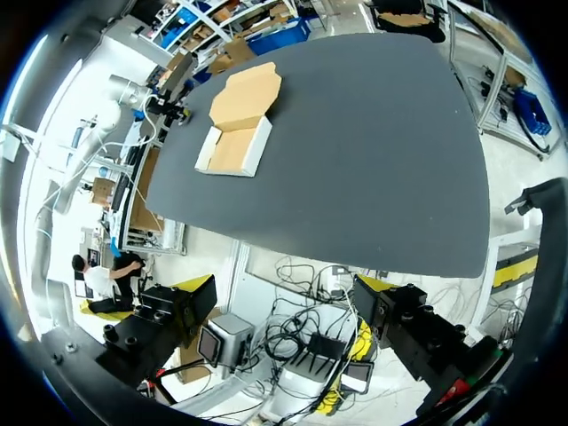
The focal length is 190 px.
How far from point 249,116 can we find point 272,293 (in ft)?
3.133

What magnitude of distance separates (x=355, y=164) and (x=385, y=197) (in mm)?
80

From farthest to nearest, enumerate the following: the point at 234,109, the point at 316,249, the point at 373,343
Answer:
the point at 373,343 → the point at 234,109 → the point at 316,249

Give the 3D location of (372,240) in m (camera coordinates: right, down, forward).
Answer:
(0.137, 0.044, 0.273)

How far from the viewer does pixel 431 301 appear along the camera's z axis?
0.672m

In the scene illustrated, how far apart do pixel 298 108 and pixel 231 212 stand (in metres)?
0.293

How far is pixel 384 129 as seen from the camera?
0.293 meters

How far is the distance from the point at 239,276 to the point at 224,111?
1.027 meters

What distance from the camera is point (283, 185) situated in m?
0.369

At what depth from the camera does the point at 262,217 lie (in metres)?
0.377

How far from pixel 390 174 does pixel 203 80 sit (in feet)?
10.330

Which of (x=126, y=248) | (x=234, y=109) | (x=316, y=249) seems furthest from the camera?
(x=126, y=248)

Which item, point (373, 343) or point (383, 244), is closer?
point (383, 244)

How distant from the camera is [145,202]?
28.42 inches

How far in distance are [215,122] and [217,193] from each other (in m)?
0.220

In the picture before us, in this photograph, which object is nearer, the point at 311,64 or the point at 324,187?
the point at 324,187

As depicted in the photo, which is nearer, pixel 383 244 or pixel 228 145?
pixel 383 244

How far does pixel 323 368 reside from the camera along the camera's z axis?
2.292 feet

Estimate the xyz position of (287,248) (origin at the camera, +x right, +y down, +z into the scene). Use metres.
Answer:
(0.002, 0.065, 0.338)

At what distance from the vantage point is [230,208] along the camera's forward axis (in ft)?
1.394

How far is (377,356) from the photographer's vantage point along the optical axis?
0.744 metres

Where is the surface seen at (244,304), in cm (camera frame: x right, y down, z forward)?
(-27.6, 60.6, 111.6)

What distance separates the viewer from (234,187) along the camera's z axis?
43.2cm
